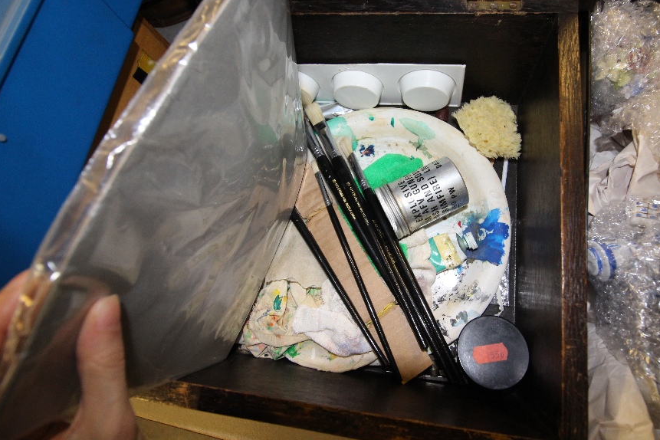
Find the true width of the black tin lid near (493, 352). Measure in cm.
Roughly 5.3 cm
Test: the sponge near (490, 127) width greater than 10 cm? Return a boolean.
False
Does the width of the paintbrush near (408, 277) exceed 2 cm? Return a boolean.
False
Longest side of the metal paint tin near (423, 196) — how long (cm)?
Roughly 6.1 cm
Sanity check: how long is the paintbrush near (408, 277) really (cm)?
Roughly 18.6 cm
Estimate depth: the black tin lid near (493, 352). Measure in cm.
Roughly 34.0 cm
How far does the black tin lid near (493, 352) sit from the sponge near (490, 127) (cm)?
Roughly 16.4 cm
